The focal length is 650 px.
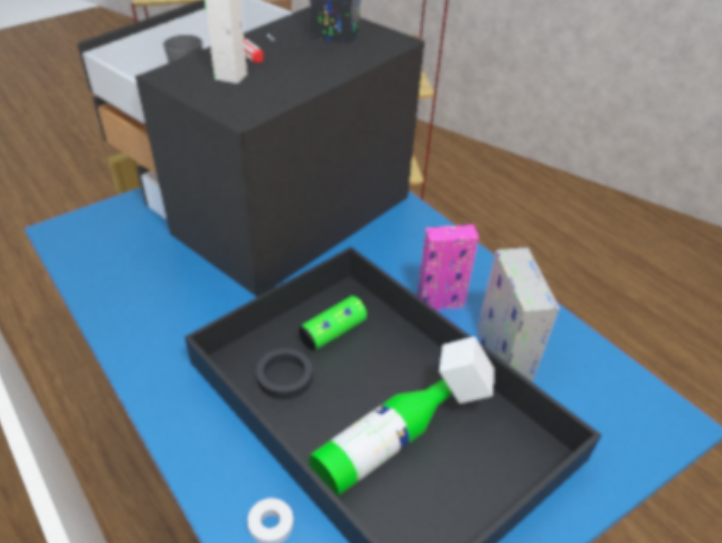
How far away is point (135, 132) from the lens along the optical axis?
1.396 meters

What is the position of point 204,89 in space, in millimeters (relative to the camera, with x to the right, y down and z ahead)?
(-286, -331, 1204)

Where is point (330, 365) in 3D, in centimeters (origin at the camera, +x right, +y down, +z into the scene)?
(-5.6, 17.7, 120.6)

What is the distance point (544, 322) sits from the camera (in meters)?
1.075

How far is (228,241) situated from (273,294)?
152 millimetres

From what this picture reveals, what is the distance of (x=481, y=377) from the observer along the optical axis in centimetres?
104.8

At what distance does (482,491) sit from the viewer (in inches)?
40.30

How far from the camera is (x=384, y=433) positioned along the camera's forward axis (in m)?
1.014

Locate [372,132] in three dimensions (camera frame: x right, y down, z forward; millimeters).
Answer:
(22, -283, 1374)

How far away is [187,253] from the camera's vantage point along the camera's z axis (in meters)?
1.438

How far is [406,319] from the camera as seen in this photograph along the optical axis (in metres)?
1.299

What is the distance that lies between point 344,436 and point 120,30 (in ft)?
3.341

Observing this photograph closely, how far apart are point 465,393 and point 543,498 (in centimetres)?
20.0

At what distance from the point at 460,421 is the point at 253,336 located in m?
0.425

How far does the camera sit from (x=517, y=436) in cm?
110.6

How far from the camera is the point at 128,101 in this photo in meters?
1.348
